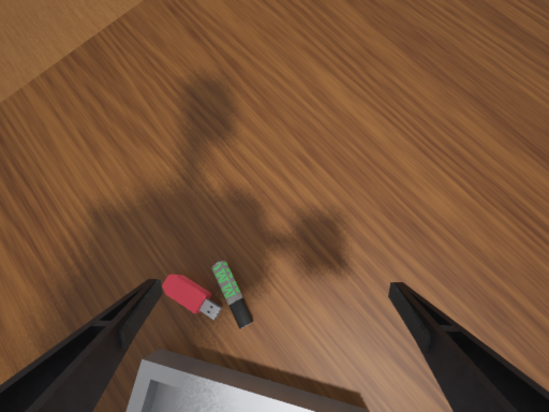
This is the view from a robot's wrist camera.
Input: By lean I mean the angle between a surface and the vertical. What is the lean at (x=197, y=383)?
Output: 89°
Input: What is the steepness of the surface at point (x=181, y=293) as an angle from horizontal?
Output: 0°
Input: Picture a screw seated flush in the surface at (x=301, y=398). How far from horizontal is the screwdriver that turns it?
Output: 0°
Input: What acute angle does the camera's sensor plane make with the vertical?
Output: 76°
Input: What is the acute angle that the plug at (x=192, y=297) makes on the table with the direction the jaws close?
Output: 29°
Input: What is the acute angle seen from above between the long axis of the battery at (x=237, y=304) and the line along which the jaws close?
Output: 61°
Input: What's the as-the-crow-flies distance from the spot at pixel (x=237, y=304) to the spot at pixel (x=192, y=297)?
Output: 3 cm
